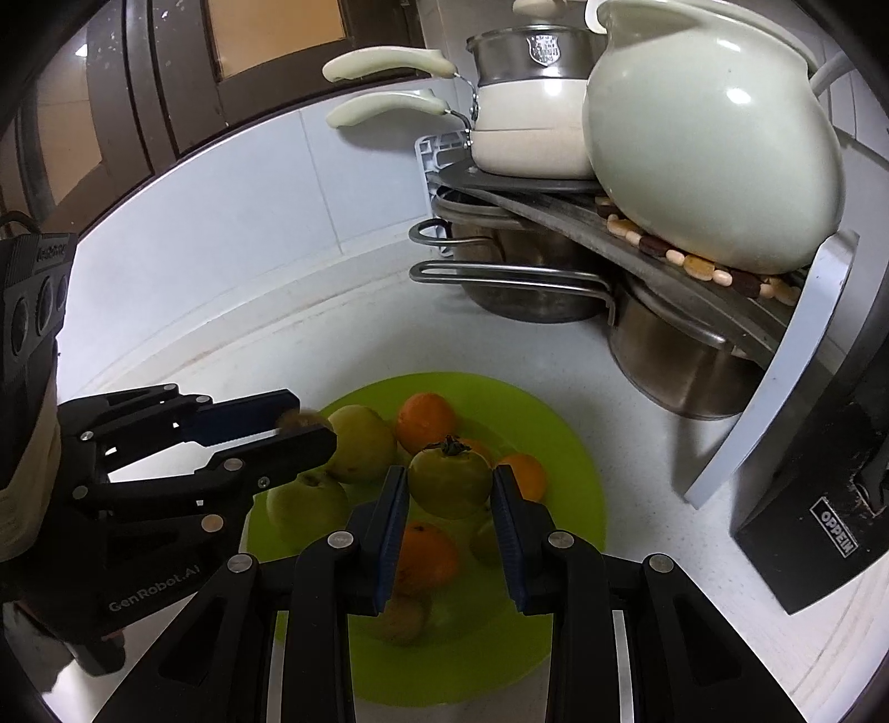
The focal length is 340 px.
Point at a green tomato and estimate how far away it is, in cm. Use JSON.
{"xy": [449, 480], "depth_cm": 10.8}
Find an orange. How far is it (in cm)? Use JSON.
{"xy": [427, 417], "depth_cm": 20.3}
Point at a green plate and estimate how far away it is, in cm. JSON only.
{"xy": [477, 646], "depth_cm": 13.0}
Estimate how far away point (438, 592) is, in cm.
15.9
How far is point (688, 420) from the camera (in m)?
0.211
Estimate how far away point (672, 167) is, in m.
0.096
